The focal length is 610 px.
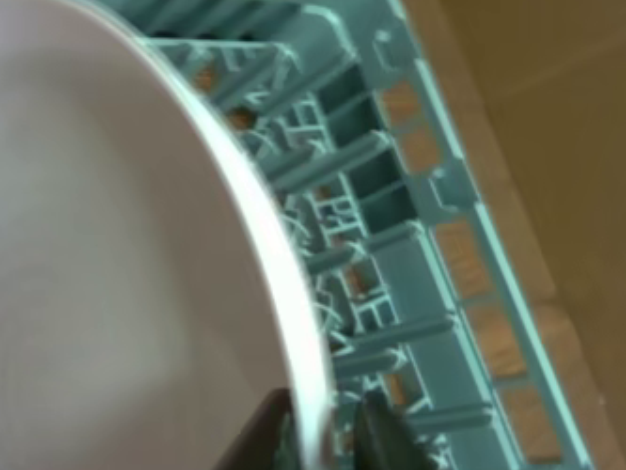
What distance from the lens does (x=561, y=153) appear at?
0.572 meters

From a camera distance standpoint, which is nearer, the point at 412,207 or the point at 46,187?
the point at 46,187

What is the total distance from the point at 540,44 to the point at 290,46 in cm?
29.9

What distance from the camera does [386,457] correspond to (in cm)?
7.1

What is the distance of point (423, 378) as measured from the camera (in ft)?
1.237

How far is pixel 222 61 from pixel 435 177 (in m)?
0.145

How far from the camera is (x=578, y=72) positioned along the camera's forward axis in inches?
21.56

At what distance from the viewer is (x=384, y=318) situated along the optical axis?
385 mm

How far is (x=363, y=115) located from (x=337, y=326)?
0.134m

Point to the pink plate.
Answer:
(51,277)

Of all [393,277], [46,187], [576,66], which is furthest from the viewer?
[576,66]

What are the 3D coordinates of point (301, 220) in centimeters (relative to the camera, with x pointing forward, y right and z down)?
(37.2, -0.7, -0.9)

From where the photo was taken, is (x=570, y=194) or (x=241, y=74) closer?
(x=241, y=74)

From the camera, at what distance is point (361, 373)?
357 mm

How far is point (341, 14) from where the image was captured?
1.246 ft

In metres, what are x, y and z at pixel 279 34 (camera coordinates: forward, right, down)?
(0.386, -0.022, -0.129)

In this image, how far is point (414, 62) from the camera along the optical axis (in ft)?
1.184

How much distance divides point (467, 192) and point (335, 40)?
12.7cm
